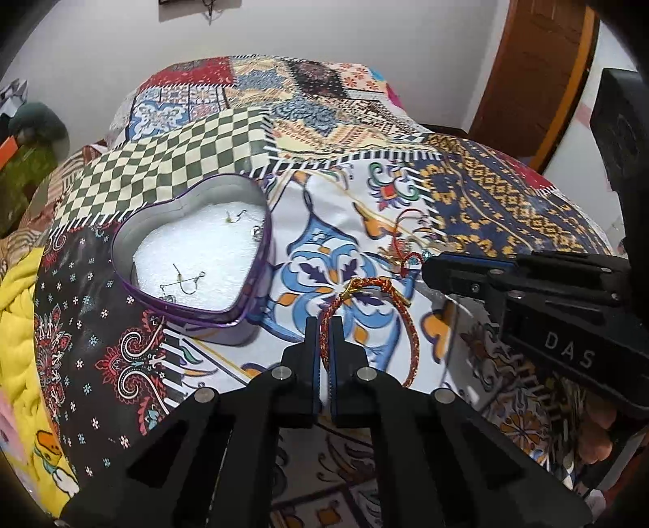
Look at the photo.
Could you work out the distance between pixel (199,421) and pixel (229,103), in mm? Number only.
538
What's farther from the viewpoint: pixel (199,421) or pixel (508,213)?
pixel (508,213)
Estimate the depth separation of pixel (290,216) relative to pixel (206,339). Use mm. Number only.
59
